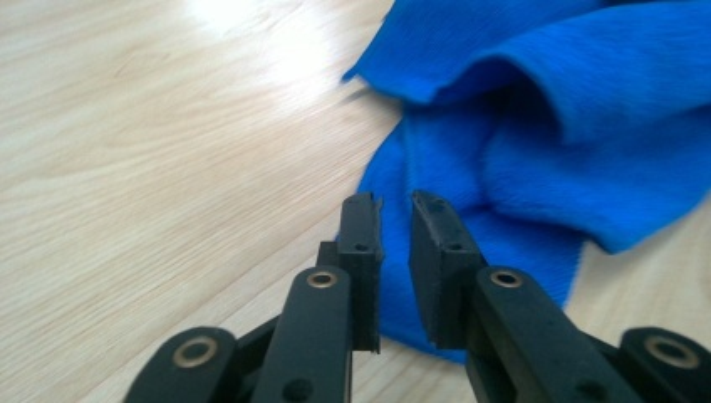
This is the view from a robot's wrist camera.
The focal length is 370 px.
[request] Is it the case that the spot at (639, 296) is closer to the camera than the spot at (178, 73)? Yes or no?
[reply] Yes.
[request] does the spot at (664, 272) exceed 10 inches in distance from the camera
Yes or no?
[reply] No.
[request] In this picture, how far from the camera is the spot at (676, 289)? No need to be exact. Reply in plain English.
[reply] Depth: 6 inches.
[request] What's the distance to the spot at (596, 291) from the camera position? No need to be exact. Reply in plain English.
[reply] The depth is 6 inches.
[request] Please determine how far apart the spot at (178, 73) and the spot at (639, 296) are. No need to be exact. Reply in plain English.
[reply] I get 10 inches.
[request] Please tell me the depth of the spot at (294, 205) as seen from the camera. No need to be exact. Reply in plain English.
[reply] Approximately 6 inches.
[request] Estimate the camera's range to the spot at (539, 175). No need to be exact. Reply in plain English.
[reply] Estimated at 6 inches.
